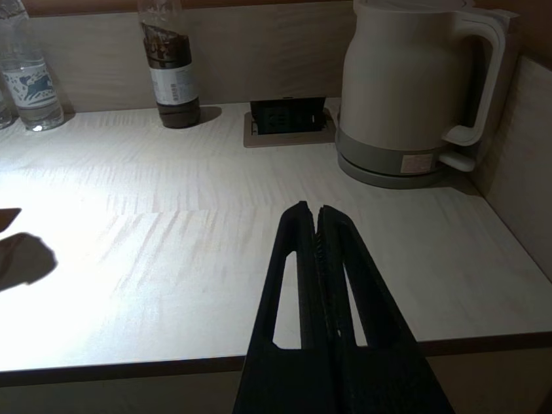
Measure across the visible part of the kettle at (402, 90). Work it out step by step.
Physical span ≈ 17.0 cm
Opposite edges: (342, 84), (503, 102)
Span in pixels = sqrt((503 - 342)^2 + (102 - 84)^2) = 162 px
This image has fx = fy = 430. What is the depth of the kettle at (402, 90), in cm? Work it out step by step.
Distance = focal length * physical span / span in pixels = 430 * 17.0 / 162 = 45.1 cm
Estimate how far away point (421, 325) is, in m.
0.344
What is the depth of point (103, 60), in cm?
67.4
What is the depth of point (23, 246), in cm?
43.7
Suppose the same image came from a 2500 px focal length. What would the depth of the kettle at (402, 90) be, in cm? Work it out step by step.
Distance = focal length * physical span / span in pixels = 2500 * 17.0 / 162 = 262.3 cm
